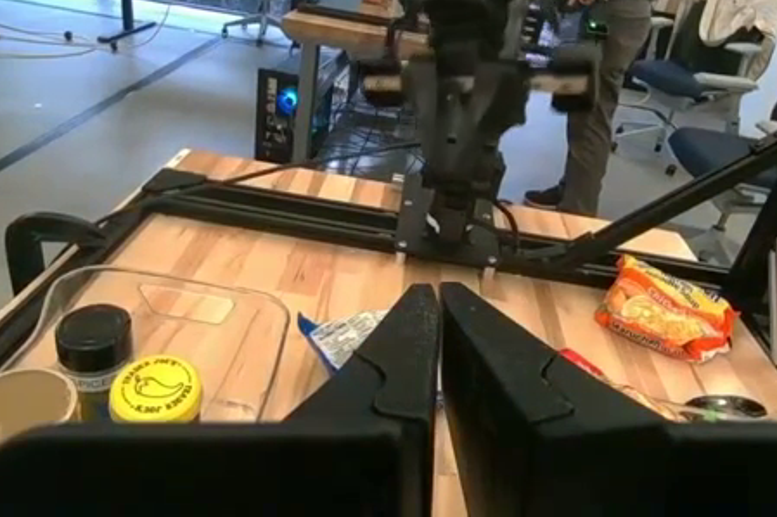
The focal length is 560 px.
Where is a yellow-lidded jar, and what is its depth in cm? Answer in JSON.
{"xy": [158, 386], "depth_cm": 31.4}
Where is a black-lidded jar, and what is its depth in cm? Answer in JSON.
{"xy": [94, 327], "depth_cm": 35.4}
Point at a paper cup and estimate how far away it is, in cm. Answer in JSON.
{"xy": [25, 398], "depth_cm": 30.1}
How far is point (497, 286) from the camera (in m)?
0.654
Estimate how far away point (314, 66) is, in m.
1.907
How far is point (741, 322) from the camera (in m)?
0.659
